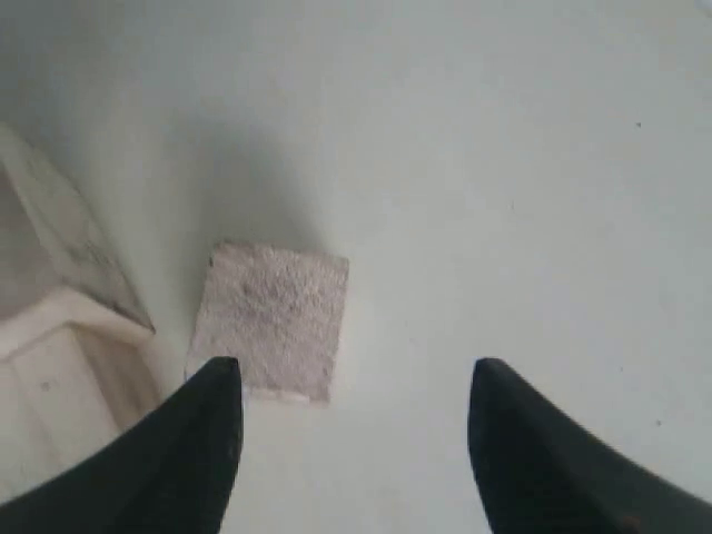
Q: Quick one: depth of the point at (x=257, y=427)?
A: 222 millimeters
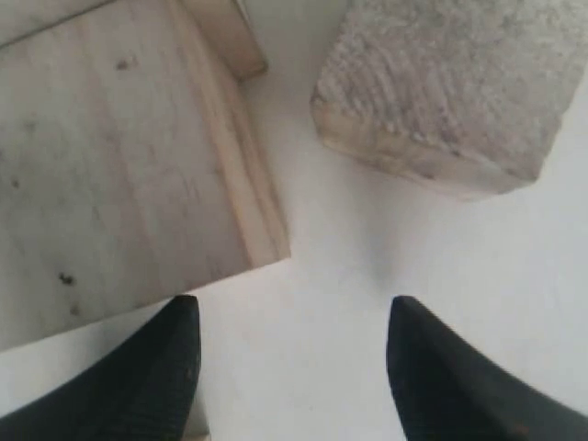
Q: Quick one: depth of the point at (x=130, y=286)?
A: 86 millimeters
